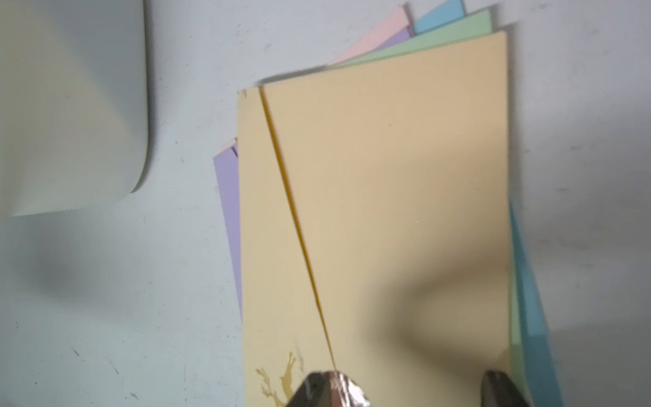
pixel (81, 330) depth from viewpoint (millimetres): 326
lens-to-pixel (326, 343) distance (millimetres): 136
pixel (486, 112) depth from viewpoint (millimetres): 90
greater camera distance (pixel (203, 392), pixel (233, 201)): pixel (203, 392)
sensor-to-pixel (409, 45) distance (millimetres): 105
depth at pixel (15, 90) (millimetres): 179
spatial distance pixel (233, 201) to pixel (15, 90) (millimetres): 97
